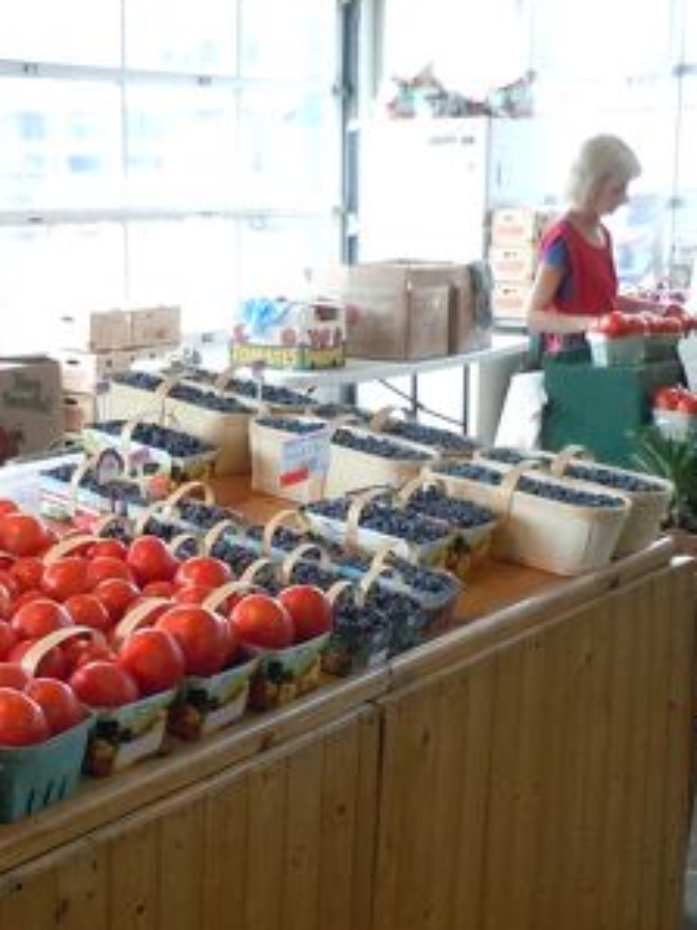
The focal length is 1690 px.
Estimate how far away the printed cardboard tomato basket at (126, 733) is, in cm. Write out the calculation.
Endpoints: (86, 772), (177, 690)
True size ≈ 14.9 cm
Size in pixels = √((177 - 86)² + (772 - 690)²) = 122 px
Distance = focal length × true size / size in pixels = 1690 × 14.9 / 122 = 206.4 cm
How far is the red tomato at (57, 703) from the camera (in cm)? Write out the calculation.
Endpoints: (36, 677), (66, 731)
True size ≈ 7.1 cm
Size in pixels = √((66 - 36)² + (731 - 677)²) = 62 px
Distance = focal length × true size / size in pixels = 1690 × 7.1 / 62 = 193.5 cm
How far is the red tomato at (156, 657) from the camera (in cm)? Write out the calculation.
Endpoints: (116, 663), (187, 663)
True size ≈ 8.9 cm
Size in pixels = 187 - 116 = 71 px
Distance = focal length × true size / size in pixels = 1690 × 8.9 / 71 = 211.8 cm
